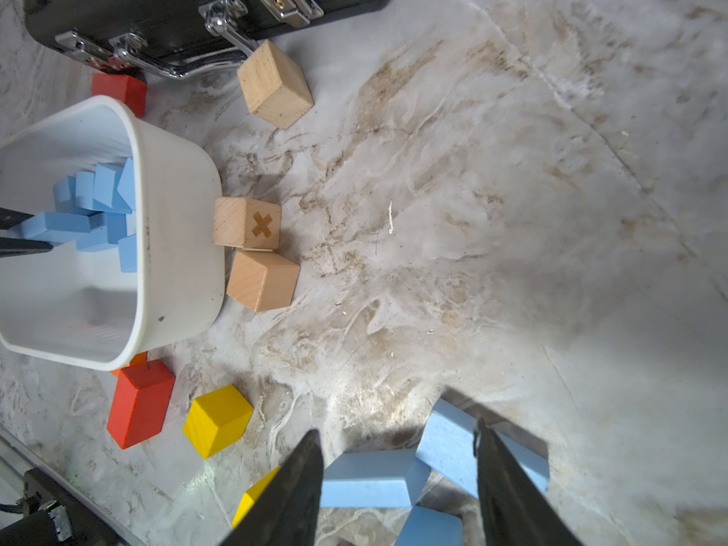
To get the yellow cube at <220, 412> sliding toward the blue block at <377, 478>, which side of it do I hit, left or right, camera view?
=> left
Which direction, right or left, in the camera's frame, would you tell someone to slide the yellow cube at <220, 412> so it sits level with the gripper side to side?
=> right
